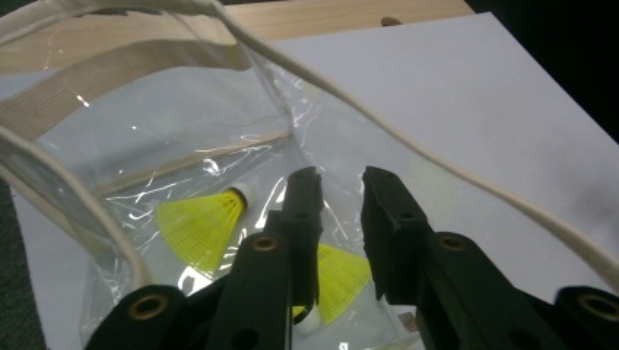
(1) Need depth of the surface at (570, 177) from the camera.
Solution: 18.9in
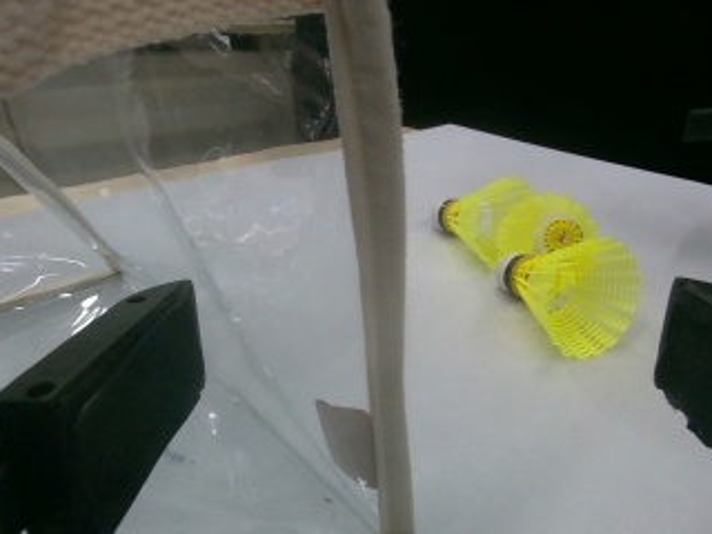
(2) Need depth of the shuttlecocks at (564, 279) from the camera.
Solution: 11.3in
